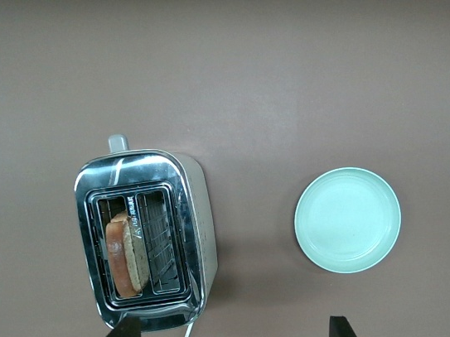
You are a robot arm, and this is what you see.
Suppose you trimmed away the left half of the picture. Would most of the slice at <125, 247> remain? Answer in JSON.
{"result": "no"}

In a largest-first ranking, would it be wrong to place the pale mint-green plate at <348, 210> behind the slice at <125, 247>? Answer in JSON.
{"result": "yes"}

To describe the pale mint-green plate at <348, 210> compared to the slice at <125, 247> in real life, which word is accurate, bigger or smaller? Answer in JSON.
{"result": "bigger"}

